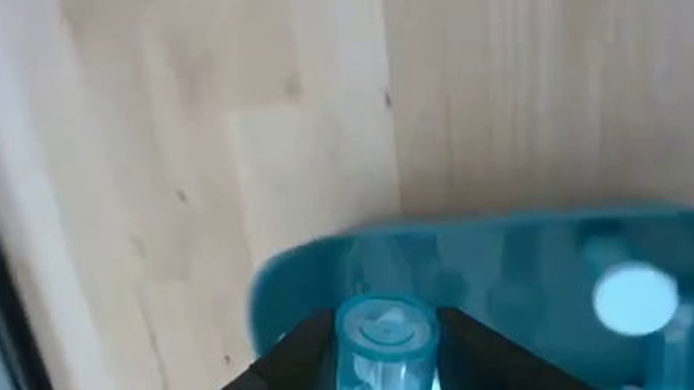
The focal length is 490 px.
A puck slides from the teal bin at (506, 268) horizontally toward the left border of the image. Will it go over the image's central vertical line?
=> Yes.
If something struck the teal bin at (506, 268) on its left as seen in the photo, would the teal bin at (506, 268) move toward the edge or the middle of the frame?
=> The edge.
